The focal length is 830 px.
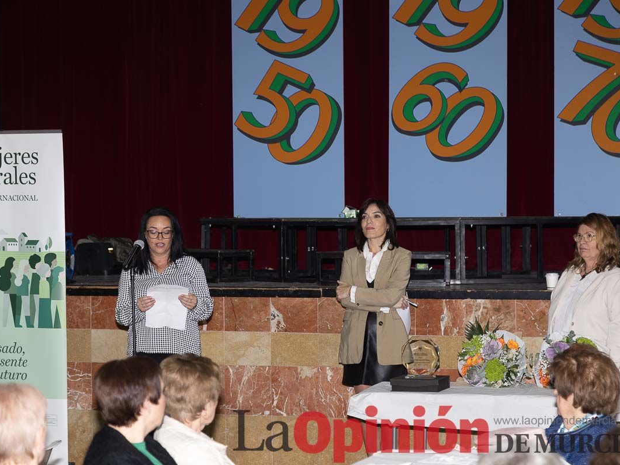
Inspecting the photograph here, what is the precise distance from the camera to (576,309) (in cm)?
406

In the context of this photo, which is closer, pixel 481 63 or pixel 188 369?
pixel 188 369

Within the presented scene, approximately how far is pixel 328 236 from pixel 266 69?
5.47ft

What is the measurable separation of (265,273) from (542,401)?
12.4 ft

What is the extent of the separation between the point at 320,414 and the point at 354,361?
3.37ft

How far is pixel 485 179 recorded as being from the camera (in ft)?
24.0

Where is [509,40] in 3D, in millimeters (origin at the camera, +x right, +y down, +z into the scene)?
(1739, -1671, 7276)

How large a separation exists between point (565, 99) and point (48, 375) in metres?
4.99

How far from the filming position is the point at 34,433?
222 cm

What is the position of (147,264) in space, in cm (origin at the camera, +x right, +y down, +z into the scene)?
(-86, 17, 438)

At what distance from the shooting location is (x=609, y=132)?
7.03 meters

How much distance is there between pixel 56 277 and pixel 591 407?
2.63m

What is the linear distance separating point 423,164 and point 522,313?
99.9 inches

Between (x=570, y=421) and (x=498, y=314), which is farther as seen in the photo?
(x=498, y=314)

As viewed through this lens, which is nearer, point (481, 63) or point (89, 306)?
point (89, 306)

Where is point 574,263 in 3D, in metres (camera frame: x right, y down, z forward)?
(1.34, 0.15, 4.23)

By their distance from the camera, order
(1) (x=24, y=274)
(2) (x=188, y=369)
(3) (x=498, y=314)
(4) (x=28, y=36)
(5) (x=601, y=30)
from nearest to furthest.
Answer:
(2) (x=188, y=369), (1) (x=24, y=274), (3) (x=498, y=314), (5) (x=601, y=30), (4) (x=28, y=36)

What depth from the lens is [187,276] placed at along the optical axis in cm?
438

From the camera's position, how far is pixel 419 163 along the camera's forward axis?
24.5ft

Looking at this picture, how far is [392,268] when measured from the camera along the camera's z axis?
4.52 meters

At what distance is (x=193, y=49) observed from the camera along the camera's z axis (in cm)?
804

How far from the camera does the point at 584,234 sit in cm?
412

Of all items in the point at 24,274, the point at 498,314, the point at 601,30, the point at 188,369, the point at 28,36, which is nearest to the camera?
the point at 188,369
